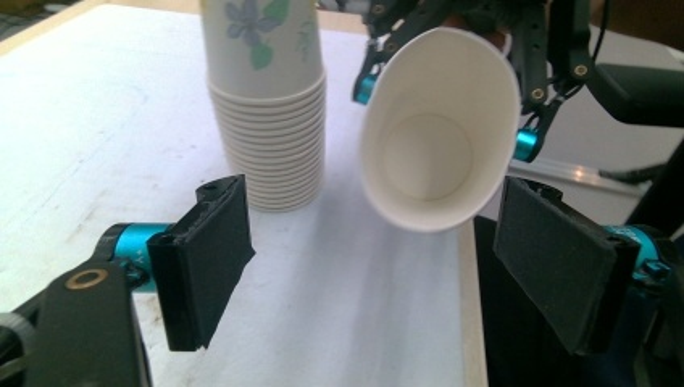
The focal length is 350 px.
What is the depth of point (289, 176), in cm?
23.6
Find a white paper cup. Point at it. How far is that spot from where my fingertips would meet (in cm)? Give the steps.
Where the fingertips would meet: at (371, 216), depth ≈ 11.4 cm
White paper cup: at (442, 115), depth ≈ 15.5 cm
Forward = object depth − fingertip depth = 15.5 − 11.4 = 4.1 cm
Right of the fingertips ≈ 3.5 cm
Down from the fingertips ≈ -4.2 cm
Total distance = √(forward² + right² + down²) = √(4.1² + 3.5² + (-4.2)²) = 6.8 cm
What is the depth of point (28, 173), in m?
0.274
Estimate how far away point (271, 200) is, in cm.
24.9
